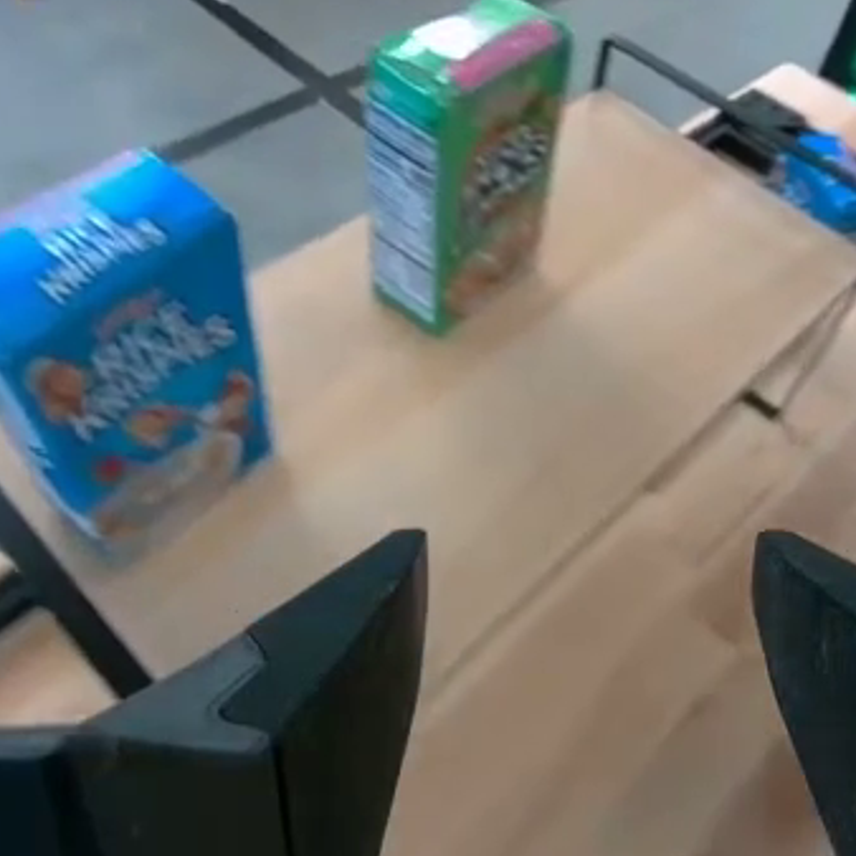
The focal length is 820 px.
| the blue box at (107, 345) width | 7.7 centimeters. |
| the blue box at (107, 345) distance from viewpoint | 22.3 centimeters. |
